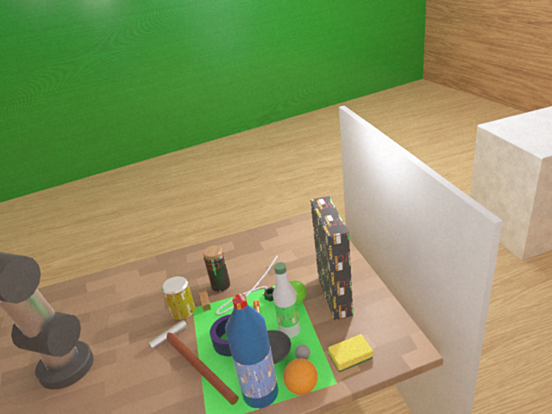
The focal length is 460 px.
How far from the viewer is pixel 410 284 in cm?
143.2

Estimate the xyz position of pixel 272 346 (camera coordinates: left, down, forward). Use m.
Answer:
(0.007, 0.375, 1.253)

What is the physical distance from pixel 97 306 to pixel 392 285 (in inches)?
37.83

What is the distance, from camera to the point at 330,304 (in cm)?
131.0

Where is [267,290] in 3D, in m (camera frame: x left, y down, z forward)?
(0.024, 0.254, 1.422)

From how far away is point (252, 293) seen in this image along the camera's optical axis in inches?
56.97

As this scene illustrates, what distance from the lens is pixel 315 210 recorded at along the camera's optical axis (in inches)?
49.75

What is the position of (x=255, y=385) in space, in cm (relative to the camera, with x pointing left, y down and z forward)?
(4.5, 40.6, 106.1)

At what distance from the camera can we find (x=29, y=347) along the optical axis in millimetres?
1183

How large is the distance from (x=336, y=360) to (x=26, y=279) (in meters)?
0.747

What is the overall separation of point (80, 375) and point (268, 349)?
0.548 meters

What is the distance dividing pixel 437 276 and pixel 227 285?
2.088 feet

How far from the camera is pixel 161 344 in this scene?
1.311 metres

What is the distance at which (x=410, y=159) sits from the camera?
1.232m

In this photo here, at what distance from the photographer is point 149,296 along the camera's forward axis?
150.3 centimetres

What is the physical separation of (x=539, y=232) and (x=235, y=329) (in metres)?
1.907

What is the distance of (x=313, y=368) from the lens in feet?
3.616

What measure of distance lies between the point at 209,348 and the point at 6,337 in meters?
0.631
